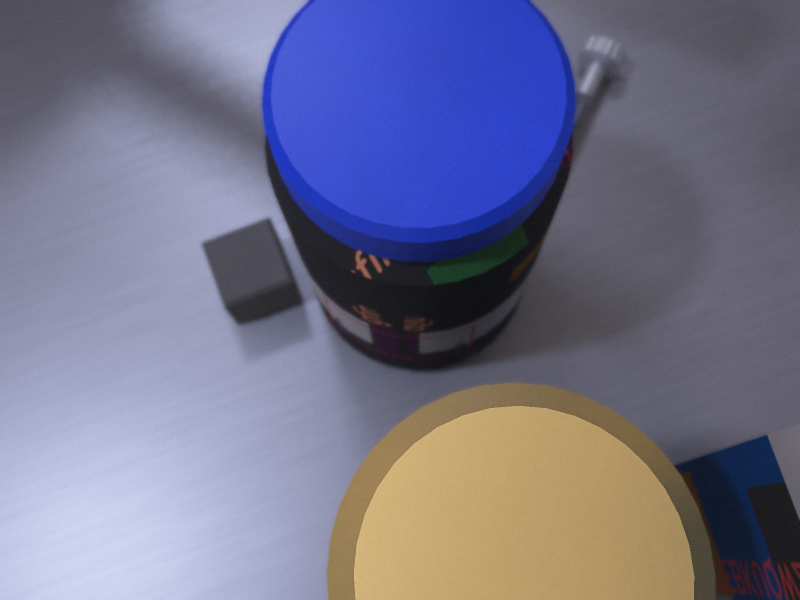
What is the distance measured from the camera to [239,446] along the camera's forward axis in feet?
0.845

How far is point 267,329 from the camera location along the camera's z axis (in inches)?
10.50

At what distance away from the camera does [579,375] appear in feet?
0.856

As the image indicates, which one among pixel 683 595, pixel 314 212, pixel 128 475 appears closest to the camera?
pixel 683 595

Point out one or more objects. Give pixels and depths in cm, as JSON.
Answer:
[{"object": "bolt", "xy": [596, 68], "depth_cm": 27.6}, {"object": "block", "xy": [251, 271], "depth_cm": 25.0}]

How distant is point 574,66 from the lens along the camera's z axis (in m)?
0.288

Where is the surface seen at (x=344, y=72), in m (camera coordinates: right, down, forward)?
(-0.010, -0.042, 0.164)

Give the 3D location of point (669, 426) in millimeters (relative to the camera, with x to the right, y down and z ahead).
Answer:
(77, 36, 256)

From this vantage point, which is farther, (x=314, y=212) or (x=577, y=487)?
(x=314, y=212)

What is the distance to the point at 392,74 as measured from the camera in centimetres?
16.3

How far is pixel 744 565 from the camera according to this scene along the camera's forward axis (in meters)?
0.159

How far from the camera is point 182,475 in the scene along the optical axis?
256 mm

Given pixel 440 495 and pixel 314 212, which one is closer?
pixel 440 495

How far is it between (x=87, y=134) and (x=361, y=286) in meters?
0.146

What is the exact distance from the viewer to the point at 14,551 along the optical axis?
0.251m

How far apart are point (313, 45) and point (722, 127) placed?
0.541 feet

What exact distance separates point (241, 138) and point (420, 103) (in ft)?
0.441

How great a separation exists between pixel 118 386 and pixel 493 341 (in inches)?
4.35
